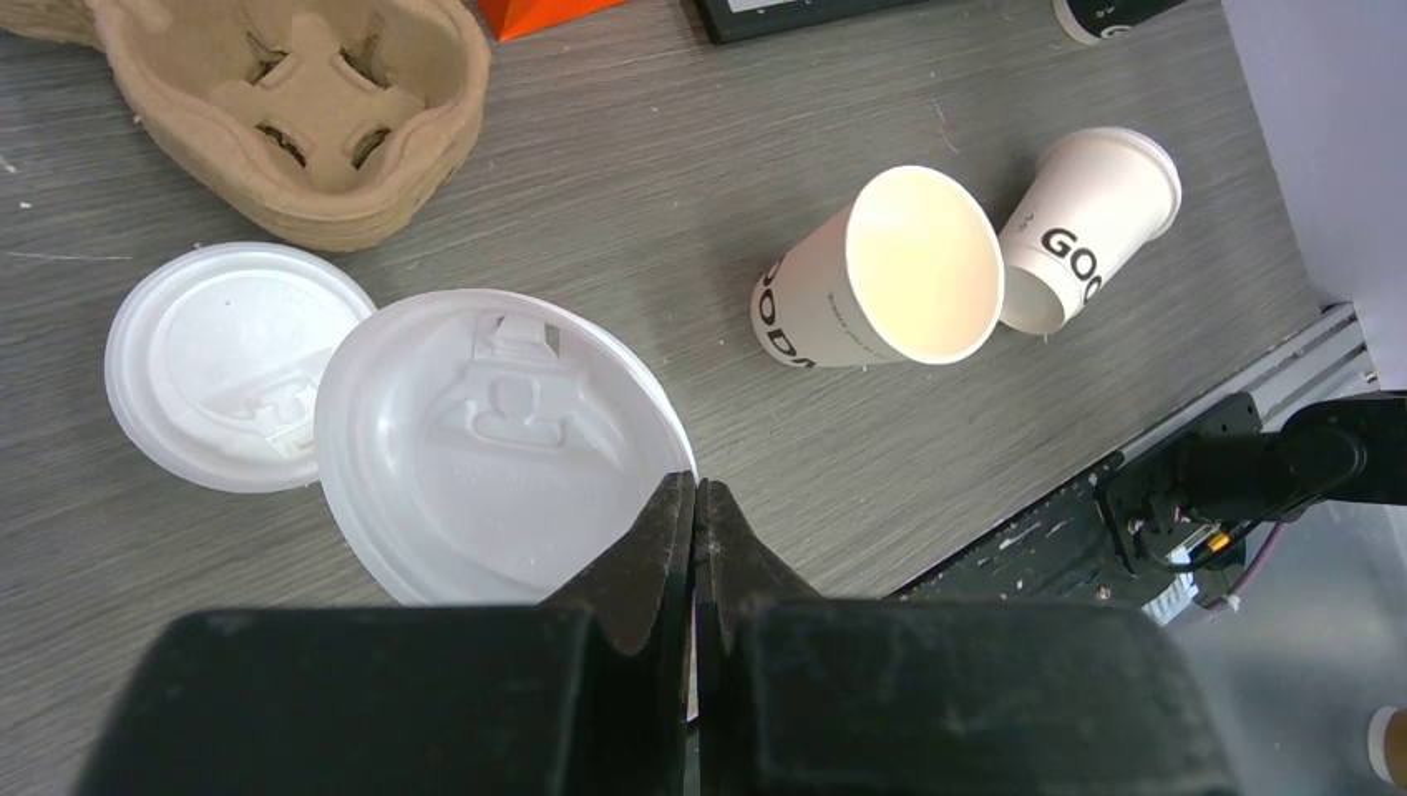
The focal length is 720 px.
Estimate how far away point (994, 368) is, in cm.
47.4
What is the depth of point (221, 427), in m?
0.263
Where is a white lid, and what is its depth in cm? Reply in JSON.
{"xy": [231, 324], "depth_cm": 26.5}
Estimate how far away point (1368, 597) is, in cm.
63.6
